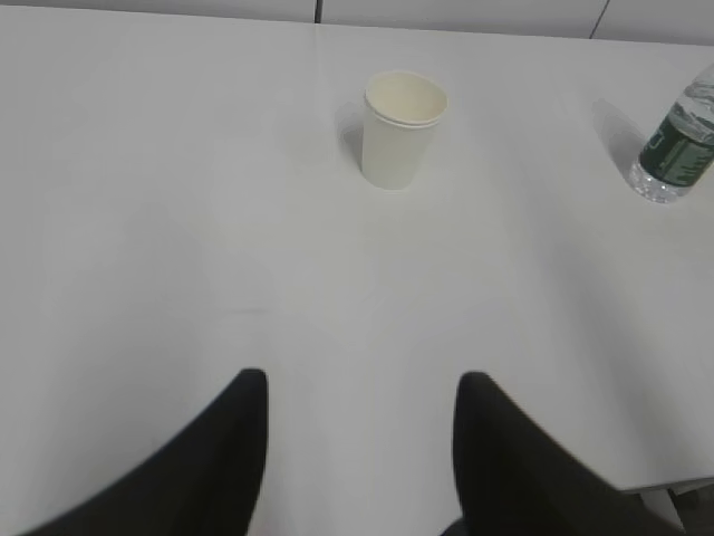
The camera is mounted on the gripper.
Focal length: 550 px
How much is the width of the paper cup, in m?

0.058 m

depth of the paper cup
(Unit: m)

0.484 m

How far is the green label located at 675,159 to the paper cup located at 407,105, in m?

0.250 m

